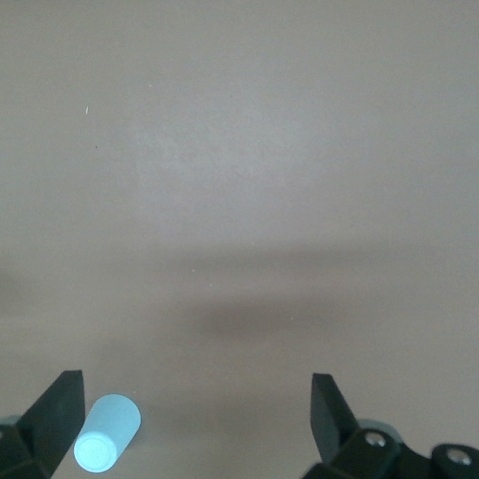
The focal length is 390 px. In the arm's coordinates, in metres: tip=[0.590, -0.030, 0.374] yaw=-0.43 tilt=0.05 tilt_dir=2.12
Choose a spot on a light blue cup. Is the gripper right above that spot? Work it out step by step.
Light blue cup: at (112, 423)
Going straight down, the gripper lands at: (227, 259)
Offset right in the picture ≈ -0.154 m
Offset up in the picture ≈ -0.213 m
Picture right, in the arm's axes = (cos(yaw), sin(yaw)) = (cos(-0.43), sin(-0.43)) = (0.909, -0.417)
Picture up, in the arm's axes = (-sin(yaw), cos(yaw)) = (0.417, 0.909)
Move = offset right · picture right + offset up · picture up = -0.154 · (0.909, -0.417) + (-0.213) · (0.417, 0.909) = (-0.229, -0.129) m
New position = tip + move = (0.590, -0.030) + (-0.229, -0.129) = (0.361, -0.159) m
Distance to move = √((-0.229)² + (-0.129)²) = 0.263 m
Lined up (within 0.02 m)? 0.263 ≥ 0.02, so no
